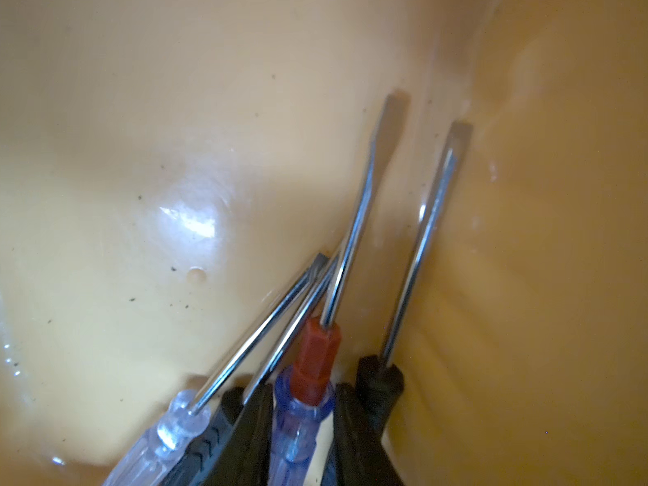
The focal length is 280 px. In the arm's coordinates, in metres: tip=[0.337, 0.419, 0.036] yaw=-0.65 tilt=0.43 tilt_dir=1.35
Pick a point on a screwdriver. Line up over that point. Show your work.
Screwdriver: at (315, 355)
Going straight down, the gripper lands at: (295, 398)
Gap right in the picture: about 0.006 m
Gap up in the picture: about 0.016 m
Picture right, in the arm's axes = (cos(yaw), sin(yaw)) = (cos(-0.65), sin(-0.65)) = (0.796, -0.605)
Picture up, in the arm's axes = (-sin(yaw), cos(yaw)) = (0.605, 0.796)
Move = gap right * picture right + gap up * picture up = 0.006 * (0.796, -0.605) + 0.016 * (0.605, 0.796) = (0.014, 0.009) m
Target = tip + move = (0.337, 0.419) + (0.014, 0.009) = (0.351, 0.428) m
Distance to move = sqrt(0.014^2 + 0.009^2) = 0.017 m
Lined up to begin with (within 0.02 m)? 0.017 < 0.02, so yes
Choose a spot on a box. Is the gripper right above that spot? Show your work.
Box: at (87, 185)
Going straight down, the gripper lands at: (295, 398)
Gap right in the picture: about -0.061 m
Gap up in the picture: about 0.067 m
Picture right, in the arm's axes = (cos(yaw), sin(yaw)) = (cos(-0.65), sin(-0.65)) = (0.796, -0.605)
Picture up, in the arm's axes = (-sin(yaw), cos(yaw)) = (0.605, 0.796)
Move = gap right * picture right + gap up * picture up = -0.061 * (0.796, -0.605) + 0.067 * (0.605, 0.796) = (-0.008, 0.090) m
Target = tip + move = (0.337, 0.419) + (-0.008, 0.090) = (0.329, 0.509) m
Distance to move = sqrt((-0.008)^2 + 0.090^2) = 0.090 m
Lined up (within 0.02 m)? 0.090 >= 0.02, so no
